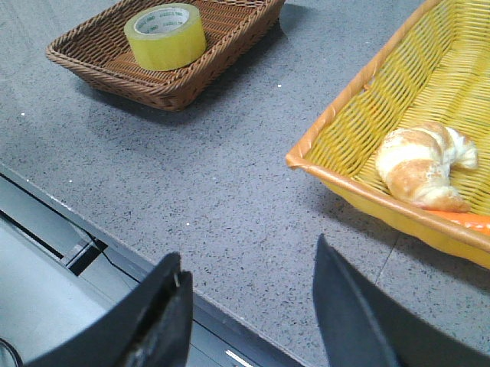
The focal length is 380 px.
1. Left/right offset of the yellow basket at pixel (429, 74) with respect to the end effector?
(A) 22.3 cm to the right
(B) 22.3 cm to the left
(A) 22.3 cm to the right
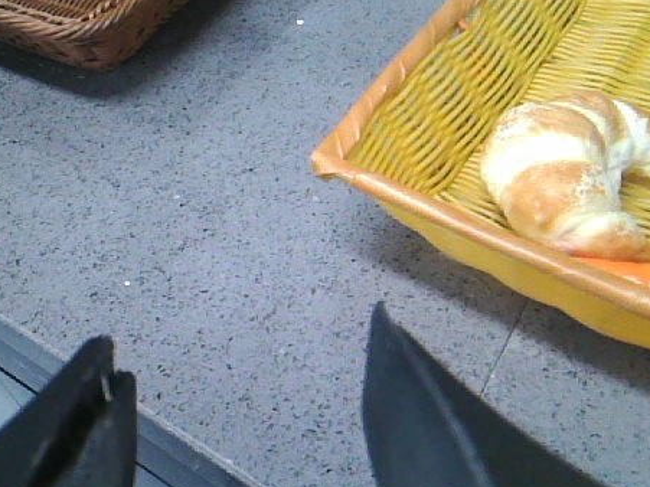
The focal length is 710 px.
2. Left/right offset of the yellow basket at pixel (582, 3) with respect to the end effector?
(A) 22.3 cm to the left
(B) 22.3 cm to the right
(B) 22.3 cm to the right
